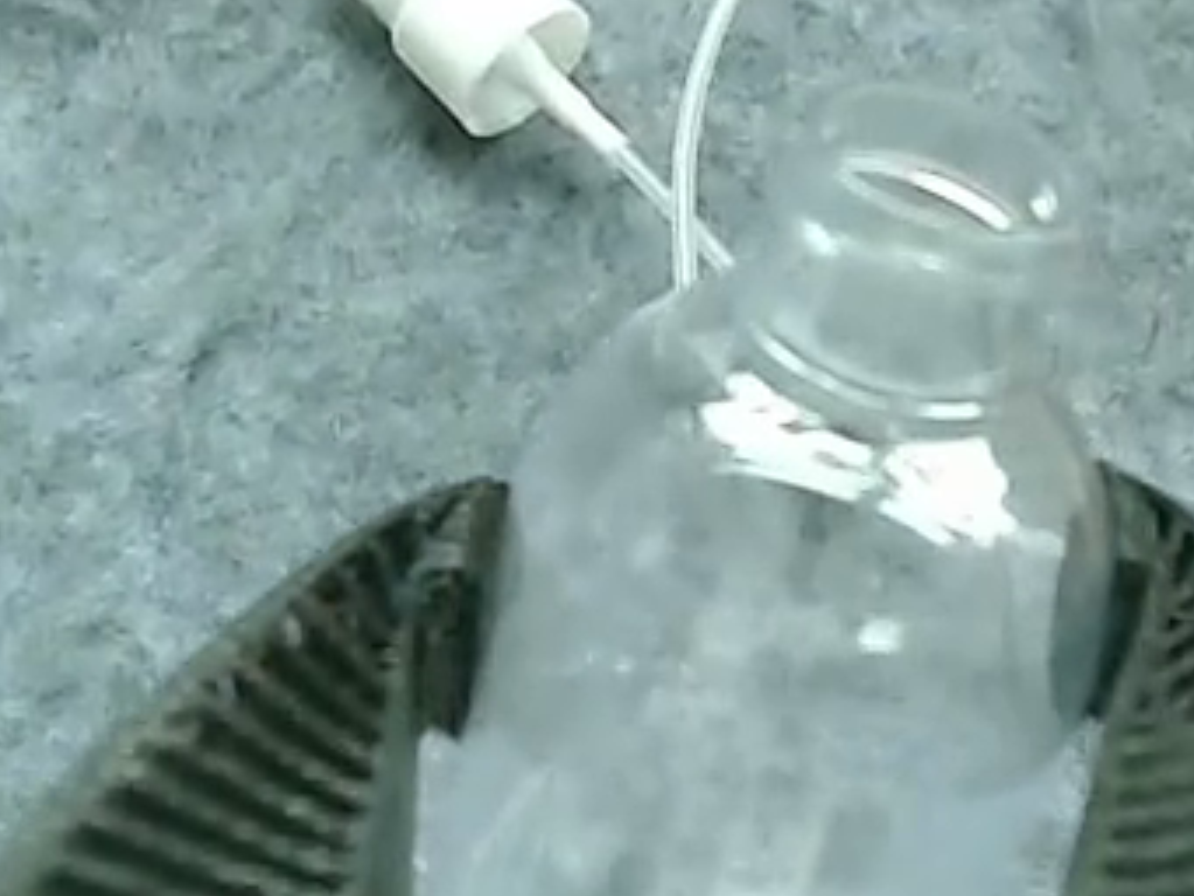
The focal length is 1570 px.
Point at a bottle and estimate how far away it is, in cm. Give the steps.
Position in the image: (793, 656)
Edge pixels: (510, 530), (1089, 682)
Span in pixels = √((1089 - 510)² + (682 - 530)²) = 599 px
Real span ≈ 4.5 cm
Depth = focal length · real span / span in pixels = 1570 · 4.5 / 599 = 11.8 cm
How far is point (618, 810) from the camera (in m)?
0.126
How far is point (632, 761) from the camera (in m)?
0.124
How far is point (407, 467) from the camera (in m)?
0.210
